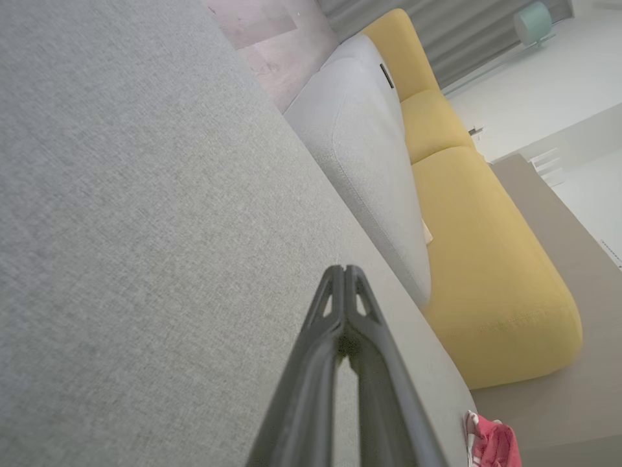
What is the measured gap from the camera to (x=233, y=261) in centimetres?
21.0

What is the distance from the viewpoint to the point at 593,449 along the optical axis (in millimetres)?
695

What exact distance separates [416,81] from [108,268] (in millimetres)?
2916

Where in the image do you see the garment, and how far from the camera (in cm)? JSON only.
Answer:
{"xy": [495, 443], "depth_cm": 43.0}

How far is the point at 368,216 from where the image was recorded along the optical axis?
686 mm

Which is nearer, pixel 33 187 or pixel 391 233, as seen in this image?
pixel 33 187

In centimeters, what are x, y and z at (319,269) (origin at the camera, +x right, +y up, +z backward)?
(0.8, -3.3, -29.1)

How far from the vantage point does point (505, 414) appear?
2.759 ft

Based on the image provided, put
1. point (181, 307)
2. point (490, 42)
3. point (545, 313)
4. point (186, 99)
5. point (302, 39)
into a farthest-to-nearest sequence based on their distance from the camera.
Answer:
point (490, 42) > point (302, 39) > point (545, 313) > point (186, 99) > point (181, 307)

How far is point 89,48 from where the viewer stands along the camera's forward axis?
0.626ft

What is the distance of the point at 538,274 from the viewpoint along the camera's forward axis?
2.627ft

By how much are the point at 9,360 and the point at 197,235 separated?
3.98 inches

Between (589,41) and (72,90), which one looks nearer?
(72,90)

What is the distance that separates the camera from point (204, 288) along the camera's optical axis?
185 mm

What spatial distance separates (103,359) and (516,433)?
3.462ft

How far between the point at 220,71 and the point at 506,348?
0.90 metres

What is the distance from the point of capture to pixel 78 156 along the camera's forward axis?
159 mm

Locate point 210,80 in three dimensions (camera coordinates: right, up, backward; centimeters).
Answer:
(-8.5, 13.0, -28.2)
